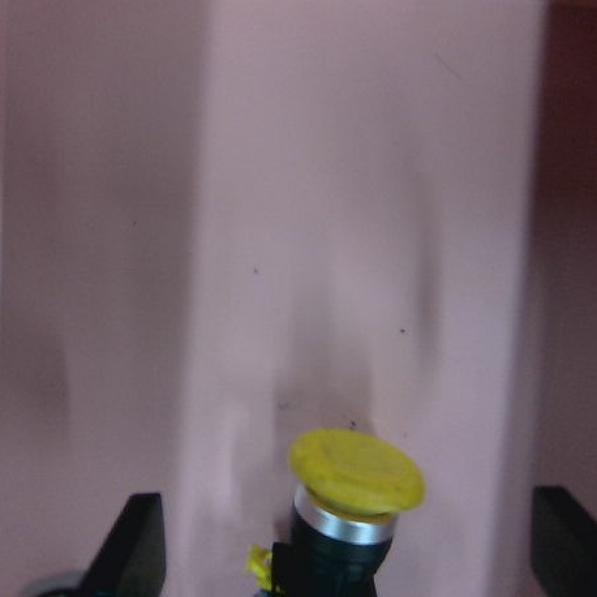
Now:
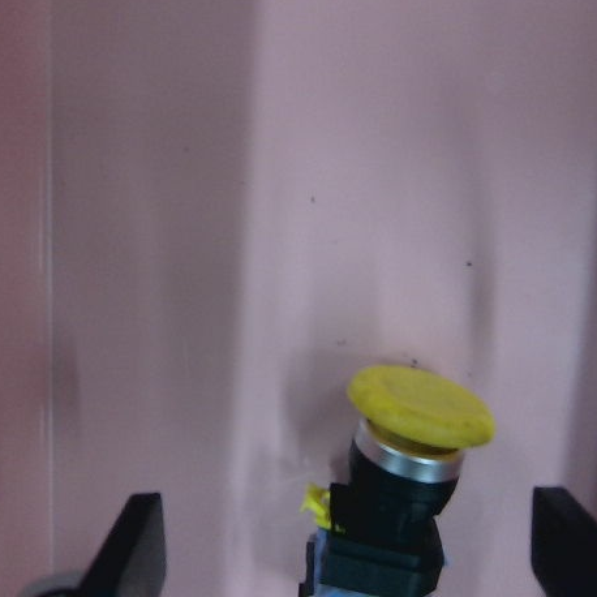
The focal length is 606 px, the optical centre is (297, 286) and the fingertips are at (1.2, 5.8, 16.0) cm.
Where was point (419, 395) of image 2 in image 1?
[354, 459]
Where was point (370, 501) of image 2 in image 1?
[309, 563]
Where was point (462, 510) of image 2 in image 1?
[399, 566]
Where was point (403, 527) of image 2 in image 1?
[340, 588]
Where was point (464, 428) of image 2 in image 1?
[395, 492]
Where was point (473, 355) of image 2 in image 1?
[409, 416]
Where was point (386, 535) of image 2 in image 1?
[325, 594]
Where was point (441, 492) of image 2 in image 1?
[376, 552]
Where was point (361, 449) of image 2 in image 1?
[300, 512]
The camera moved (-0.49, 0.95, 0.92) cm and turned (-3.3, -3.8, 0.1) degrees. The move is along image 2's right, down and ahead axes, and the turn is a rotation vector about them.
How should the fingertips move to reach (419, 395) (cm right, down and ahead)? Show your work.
In image 1: (354, 459)
Lens distortion: small
Corrected for the turn = (354, 459) rotated by (3.3, 3.8, -0.1) degrees = (394, 423)
Parallax in y = 423 - 395 = 28 px
Pixels from centre = 423 - 286 = 137 px
Depth = (focal length * move down - pixels from centre * move ahead) / parallax = (606 * 0.95 - 137 * 0.92) / 28 = (575.7 - 126.04) / 28 = 449.66 / 28 = 16.1 cm
Right of the camera = (x - centre x) * depth / focal length = (419 - 297) * 16.1 / 606 = 3.2 cm
Down from the camera = (y - centre y) * depth / focal length = (395 - 286) * 16.1 / 606 = 2.9 cm
Offset = (right, down, depth) - fingertips = (3.2, 2.9, 16.1) - (1.2, 5.8, 16.0) = (2.0, -2.9, 0.1) cm
Between the fingers? no
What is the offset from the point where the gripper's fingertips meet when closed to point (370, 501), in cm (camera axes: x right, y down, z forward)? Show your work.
In image 1: (309, 563)
Lens distortion: small
Corrected for the turn = (309, 563) rotated by (3.3, 3.8, -0.1) degrees = (349, 523)
Parallax in y = 523 - 501 = 22 px
Pixels from centre = 523 - 286 = 237 px
Depth = (focal length * move down - pixels from centre * move ahead) / parallax = (606 * 0.95 - 237 * 0.92) / 22 = (575.7 - 218.04) / 22 = 357.66 / 22 = 16.3 cm
Right of the camera = (x - centre x) * depth / focal length = (370 - 297) * 16.3 / 606 = 2.0 cm
Down from the camera = (y - centre y) * depth / focal length = (501 - 286) * 16.3 / 606 = 5.8 cm
Offset = (right, down, depth) - fingertips = (2.0, 5.8, 16.3) - (1.2, 5.8, 16.0) = (0.8, 0.0, 0.3) cm
Between the fingers? yes
